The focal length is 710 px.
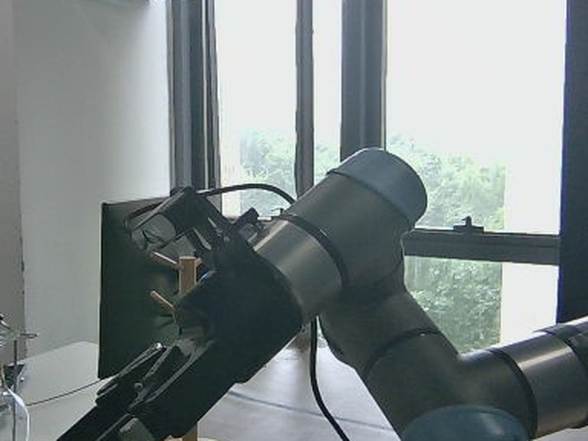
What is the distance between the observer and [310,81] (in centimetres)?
160.1

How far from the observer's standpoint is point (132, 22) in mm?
3063

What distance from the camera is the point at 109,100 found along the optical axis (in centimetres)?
295.2

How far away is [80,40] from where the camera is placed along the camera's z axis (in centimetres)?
275.6

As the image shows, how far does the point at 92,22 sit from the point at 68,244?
0.898 m

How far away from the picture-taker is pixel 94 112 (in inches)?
112.66

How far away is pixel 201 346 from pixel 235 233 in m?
0.089

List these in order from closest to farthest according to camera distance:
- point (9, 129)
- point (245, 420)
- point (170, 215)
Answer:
point (170, 215), point (245, 420), point (9, 129)

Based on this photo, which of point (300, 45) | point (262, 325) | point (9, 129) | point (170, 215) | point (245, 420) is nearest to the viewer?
point (262, 325)

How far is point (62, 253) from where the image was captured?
107.25 inches

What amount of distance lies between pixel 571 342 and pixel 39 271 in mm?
2375

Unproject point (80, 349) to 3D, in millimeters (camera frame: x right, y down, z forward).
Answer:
(-579, 352, 1890)

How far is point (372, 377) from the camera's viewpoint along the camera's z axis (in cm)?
54.0

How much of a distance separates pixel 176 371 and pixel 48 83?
2.370 m

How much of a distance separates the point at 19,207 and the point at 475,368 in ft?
7.489

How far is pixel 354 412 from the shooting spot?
119.8 cm

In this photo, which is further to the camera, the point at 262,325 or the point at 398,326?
the point at 398,326

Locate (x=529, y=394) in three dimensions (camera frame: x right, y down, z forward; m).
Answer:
(0.165, 0.123, 0.516)

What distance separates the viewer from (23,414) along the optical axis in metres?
1.127

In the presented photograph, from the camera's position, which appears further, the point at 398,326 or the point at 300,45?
the point at 300,45

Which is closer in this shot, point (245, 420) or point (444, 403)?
point (444, 403)

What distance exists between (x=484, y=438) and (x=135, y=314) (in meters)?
0.941

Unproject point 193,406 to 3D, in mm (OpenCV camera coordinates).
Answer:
(-66, 123, 466)
